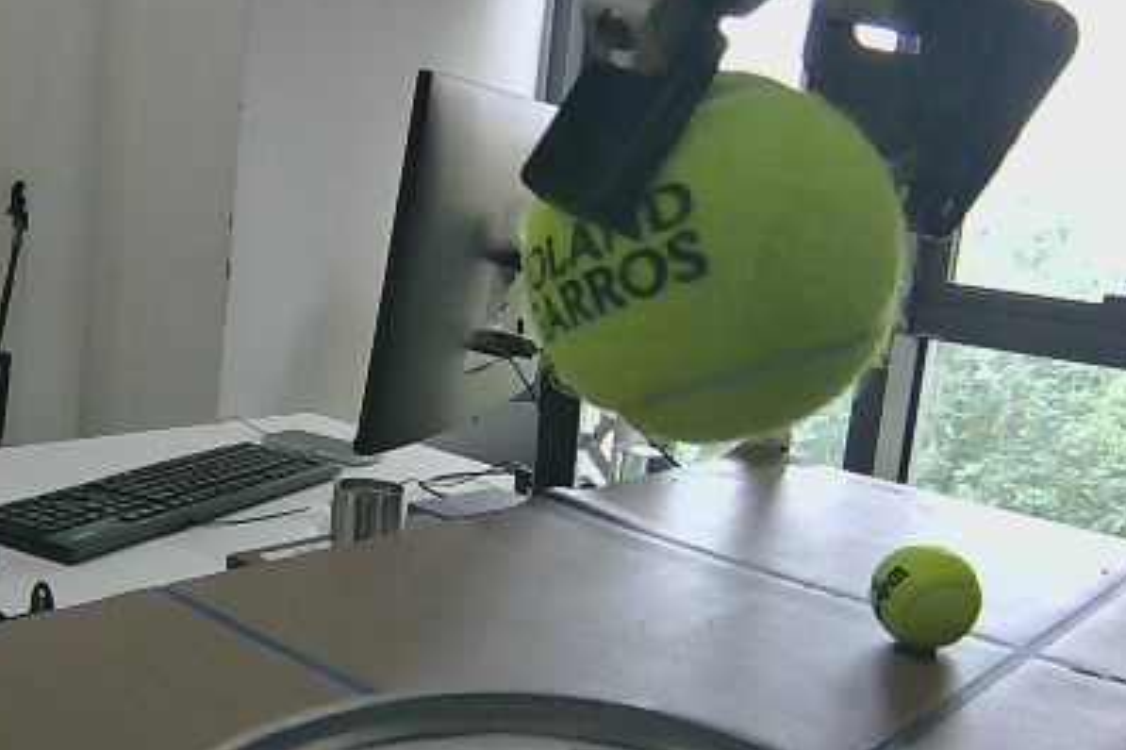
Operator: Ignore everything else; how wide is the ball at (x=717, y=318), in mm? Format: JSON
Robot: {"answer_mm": 67}
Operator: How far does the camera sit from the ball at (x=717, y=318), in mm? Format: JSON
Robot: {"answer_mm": 225}
